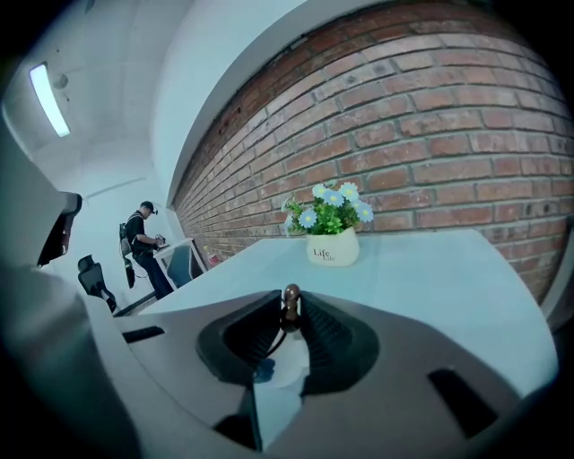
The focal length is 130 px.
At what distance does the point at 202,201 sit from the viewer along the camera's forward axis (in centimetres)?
102.5

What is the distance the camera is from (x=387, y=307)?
154mm

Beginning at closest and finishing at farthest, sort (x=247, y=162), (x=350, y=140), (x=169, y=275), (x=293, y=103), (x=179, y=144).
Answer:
(x=350, y=140), (x=293, y=103), (x=247, y=162), (x=179, y=144), (x=169, y=275)

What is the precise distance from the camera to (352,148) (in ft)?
1.025

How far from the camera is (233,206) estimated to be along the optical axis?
0.746 m

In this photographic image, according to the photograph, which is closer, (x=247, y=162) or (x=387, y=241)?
(x=387, y=241)

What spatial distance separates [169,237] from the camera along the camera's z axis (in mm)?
2011

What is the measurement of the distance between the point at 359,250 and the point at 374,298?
0.428 feet

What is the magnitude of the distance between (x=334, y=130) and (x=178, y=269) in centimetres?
115.0

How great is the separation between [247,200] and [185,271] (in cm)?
63.6

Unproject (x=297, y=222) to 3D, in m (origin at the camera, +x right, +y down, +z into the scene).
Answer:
(0.021, -0.009, 0.301)

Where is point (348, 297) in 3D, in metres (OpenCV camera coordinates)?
(0.102, 0.119, 0.202)

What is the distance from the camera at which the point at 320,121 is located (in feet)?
1.077

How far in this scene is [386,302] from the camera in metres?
0.162

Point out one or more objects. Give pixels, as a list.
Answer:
- person (143, 238)

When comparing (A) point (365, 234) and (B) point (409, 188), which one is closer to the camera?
(B) point (409, 188)

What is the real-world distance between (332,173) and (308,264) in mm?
267

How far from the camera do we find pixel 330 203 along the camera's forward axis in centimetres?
21.0
